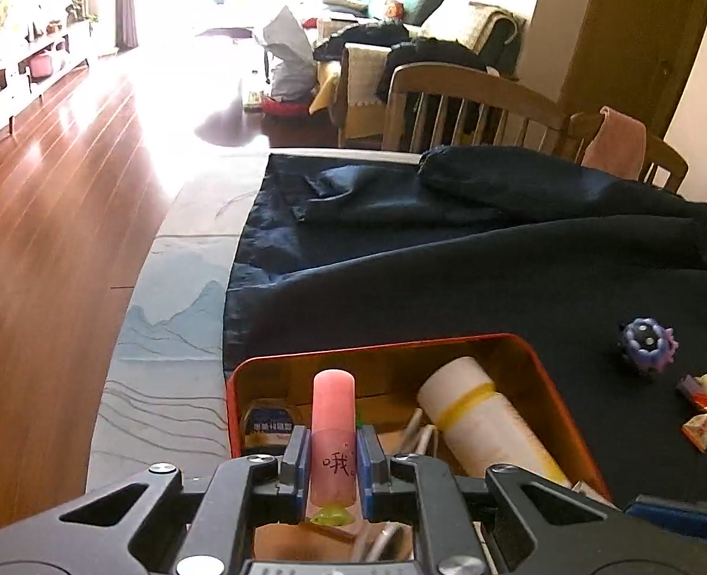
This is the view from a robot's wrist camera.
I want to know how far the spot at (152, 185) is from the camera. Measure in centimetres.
185.6
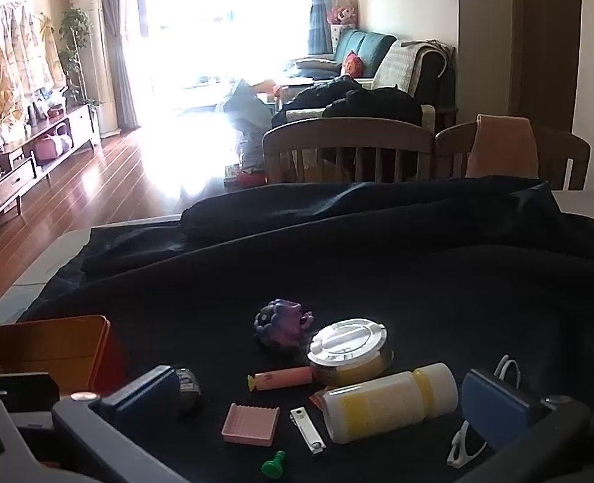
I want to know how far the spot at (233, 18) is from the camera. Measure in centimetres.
445.4
